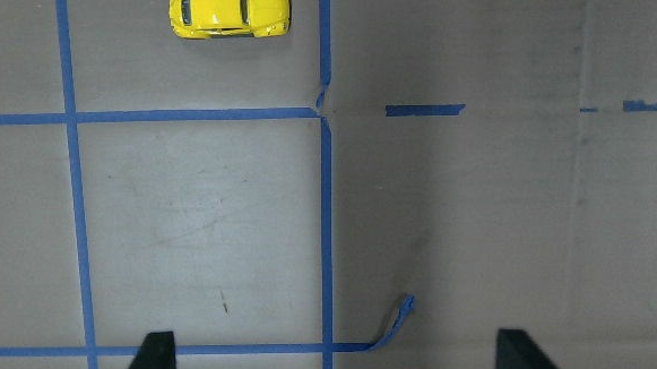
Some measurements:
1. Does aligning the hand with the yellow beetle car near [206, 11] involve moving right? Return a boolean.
False
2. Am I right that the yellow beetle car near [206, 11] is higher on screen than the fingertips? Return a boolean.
True
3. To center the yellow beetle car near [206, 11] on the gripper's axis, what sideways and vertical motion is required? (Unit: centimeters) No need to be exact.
9 cm left / 14 cm up
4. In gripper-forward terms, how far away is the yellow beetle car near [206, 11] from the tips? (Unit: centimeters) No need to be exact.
Approximately 30 cm
